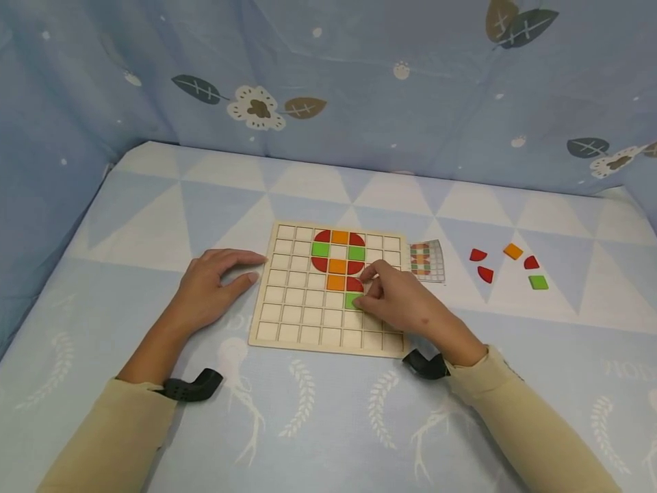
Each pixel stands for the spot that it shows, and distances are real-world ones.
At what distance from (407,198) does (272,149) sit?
0.895ft

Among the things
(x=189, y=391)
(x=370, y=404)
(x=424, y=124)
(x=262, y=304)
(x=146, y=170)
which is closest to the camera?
(x=189, y=391)

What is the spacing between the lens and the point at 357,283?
493mm

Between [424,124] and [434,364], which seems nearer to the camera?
[434,364]

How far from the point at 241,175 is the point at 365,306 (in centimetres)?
34.1

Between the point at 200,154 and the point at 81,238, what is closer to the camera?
the point at 81,238

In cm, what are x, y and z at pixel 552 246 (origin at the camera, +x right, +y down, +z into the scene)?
(40.3, 0.1, 57.4)

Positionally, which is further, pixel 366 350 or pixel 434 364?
pixel 366 350

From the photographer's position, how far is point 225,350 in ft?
1.41

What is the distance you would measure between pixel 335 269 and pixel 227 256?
16.3 centimetres

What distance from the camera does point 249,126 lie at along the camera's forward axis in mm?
549

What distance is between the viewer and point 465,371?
35.7 cm

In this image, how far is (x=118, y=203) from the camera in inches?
20.80

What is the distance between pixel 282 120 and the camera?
0.53 metres

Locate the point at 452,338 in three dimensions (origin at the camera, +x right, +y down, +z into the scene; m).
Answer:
(0.141, 0.116, 0.366)

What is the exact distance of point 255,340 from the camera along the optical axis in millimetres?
439

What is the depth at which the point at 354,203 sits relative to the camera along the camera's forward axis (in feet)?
1.90

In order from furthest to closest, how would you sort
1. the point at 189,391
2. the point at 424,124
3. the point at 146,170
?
the point at 146,170
the point at 424,124
the point at 189,391

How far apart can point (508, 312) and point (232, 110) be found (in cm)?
55.7

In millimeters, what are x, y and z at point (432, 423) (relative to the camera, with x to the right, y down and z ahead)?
(133, 249, 409)

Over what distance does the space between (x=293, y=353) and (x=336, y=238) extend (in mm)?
206

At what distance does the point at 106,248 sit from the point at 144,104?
268mm

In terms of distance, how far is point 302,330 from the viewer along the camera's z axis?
45.2cm
